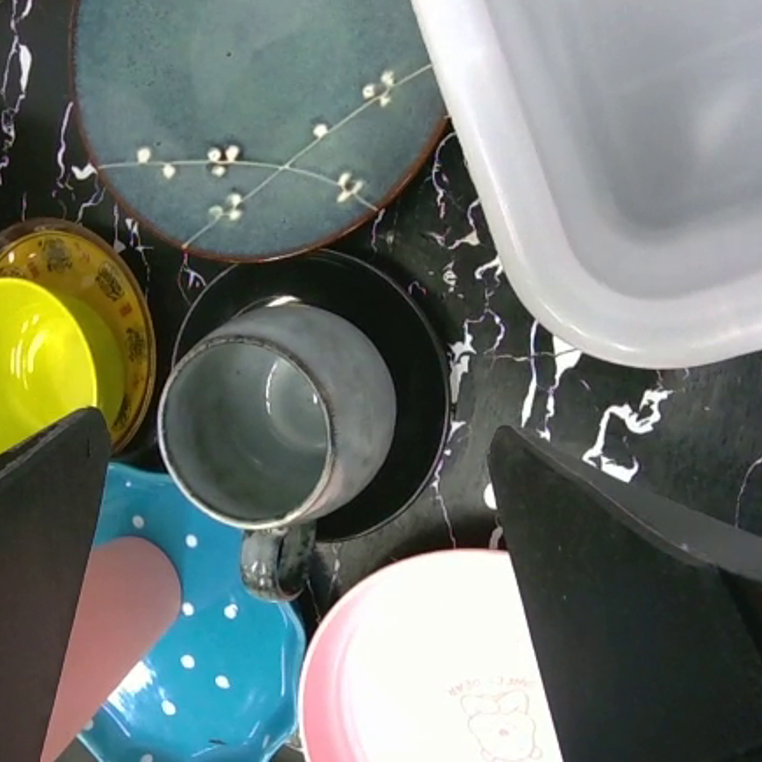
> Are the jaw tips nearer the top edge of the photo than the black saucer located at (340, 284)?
No.
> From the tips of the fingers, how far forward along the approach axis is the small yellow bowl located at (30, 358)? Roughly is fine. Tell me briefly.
Roughly 0.18 m.
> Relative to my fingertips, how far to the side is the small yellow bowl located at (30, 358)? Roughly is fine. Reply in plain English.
For the small yellow bowl located at (30, 358): 0.16 m to the left.
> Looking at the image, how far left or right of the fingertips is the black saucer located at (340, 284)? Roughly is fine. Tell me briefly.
Close to 0.02 m to the right.
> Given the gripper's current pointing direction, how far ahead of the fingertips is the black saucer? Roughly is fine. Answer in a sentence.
It's 0.15 m.
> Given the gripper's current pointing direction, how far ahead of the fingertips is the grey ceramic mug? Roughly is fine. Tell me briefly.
0.13 m in the pointing direction.
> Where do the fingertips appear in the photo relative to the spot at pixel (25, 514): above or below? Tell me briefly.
The fingertips appear above the spot at pixel (25, 514) in the photo.
